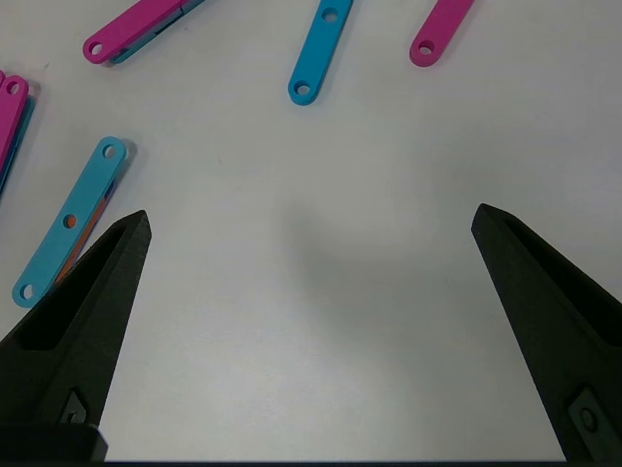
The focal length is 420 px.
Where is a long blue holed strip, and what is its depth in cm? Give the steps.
Pixel: (84, 205)
Edges: (24, 307), (121, 141)
Apparent span = √((121 - 24)² + (307 - 141)²) = 192 px
Real span ≈ 11.7 cm
Distance = focal length · real span / apparent span = 420 · 11.7 / 192 = 25.6 cm
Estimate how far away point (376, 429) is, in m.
0.222
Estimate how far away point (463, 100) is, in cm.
24.3
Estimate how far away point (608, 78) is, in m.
0.232
